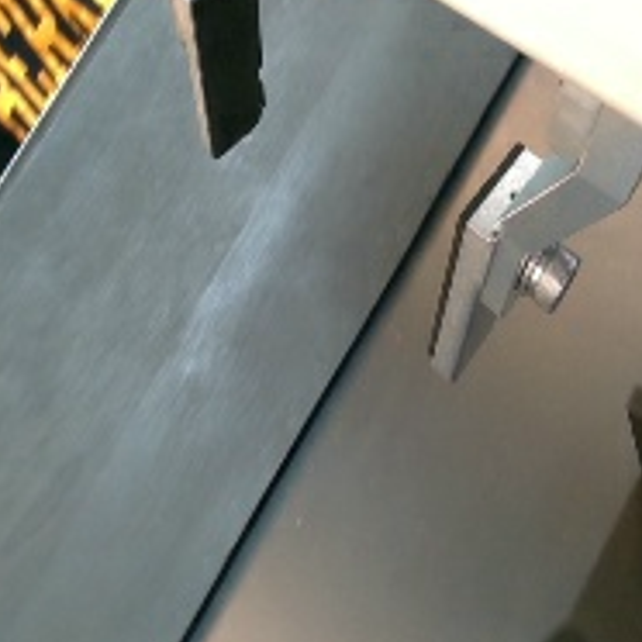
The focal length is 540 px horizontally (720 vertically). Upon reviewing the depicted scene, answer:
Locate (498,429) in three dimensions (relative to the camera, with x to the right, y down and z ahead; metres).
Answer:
(0.080, 0.037, 0.246)

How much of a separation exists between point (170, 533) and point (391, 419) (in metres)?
0.129

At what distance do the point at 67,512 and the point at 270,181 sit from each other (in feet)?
0.590

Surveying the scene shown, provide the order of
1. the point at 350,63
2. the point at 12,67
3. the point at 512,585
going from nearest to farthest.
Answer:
the point at 512,585
the point at 350,63
the point at 12,67

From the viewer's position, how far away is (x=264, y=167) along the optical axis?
0.312 m

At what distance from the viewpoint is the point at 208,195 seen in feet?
1.017

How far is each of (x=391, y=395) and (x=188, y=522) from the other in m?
0.123

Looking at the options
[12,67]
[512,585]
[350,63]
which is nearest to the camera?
[512,585]

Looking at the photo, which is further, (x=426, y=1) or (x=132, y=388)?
(x=426, y=1)

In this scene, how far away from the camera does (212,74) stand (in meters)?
0.151

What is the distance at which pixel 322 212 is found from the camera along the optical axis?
12.23 inches

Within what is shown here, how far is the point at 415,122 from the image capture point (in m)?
0.318

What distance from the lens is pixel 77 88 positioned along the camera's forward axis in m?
0.314

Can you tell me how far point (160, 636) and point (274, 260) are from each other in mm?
167

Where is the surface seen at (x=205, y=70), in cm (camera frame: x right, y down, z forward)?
(-3.2, -5.2, 14.9)

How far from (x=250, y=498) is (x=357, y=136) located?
16.7 centimetres

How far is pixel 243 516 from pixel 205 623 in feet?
0.161

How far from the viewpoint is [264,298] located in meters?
0.305

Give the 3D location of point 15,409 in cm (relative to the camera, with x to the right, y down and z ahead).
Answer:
(-17.1, 3.7, 29.5)

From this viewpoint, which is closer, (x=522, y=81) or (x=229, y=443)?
(x=229, y=443)

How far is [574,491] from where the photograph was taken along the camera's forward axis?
21.9 centimetres

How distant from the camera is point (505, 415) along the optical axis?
247 mm

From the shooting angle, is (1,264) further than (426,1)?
No
